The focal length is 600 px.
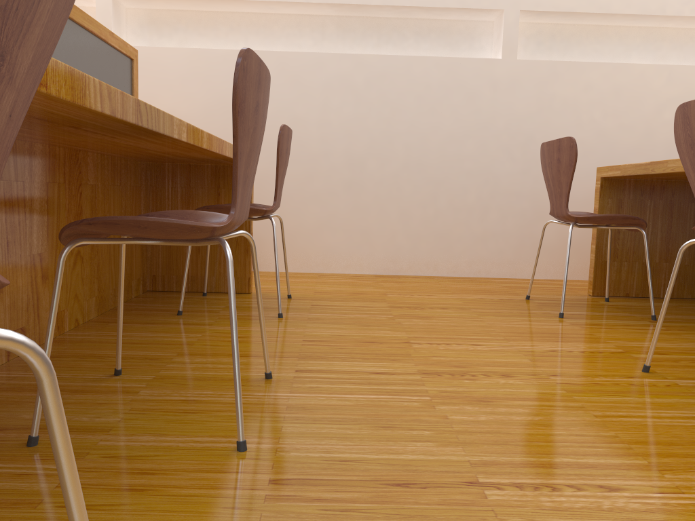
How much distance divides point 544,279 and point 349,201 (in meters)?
1.19

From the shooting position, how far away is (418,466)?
39.2 inches

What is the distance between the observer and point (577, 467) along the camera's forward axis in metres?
1.01

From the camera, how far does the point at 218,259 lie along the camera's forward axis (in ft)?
8.58

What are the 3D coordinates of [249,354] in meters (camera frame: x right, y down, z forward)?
(-0.27, 0.26, 1.65)

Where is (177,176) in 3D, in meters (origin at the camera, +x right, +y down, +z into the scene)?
(-0.73, -0.36, 2.57)

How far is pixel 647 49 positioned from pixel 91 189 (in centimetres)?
316

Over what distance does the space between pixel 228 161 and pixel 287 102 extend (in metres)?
1.08

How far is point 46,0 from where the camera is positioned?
34 cm

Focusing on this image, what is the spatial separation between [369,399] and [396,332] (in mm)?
673

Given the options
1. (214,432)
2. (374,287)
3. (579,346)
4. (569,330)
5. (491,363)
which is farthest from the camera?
(374,287)

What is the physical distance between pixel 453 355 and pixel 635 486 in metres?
0.78

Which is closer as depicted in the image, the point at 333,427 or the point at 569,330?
the point at 333,427

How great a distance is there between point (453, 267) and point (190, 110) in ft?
5.58

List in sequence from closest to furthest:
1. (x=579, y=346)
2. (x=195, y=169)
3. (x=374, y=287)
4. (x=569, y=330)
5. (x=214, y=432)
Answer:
(x=214, y=432), (x=579, y=346), (x=569, y=330), (x=195, y=169), (x=374, y=287)

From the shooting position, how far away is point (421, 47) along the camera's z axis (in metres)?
3.49

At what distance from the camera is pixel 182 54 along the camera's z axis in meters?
3.26

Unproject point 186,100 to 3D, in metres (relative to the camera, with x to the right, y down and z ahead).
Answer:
(-0.88, -0.88, 3.29)

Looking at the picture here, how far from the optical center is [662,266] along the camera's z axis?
284cm

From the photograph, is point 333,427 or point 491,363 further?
point 491,363

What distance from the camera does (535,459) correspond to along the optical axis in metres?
1.04

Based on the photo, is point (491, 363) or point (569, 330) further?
point (569, 330)

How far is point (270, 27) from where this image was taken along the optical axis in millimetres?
3461
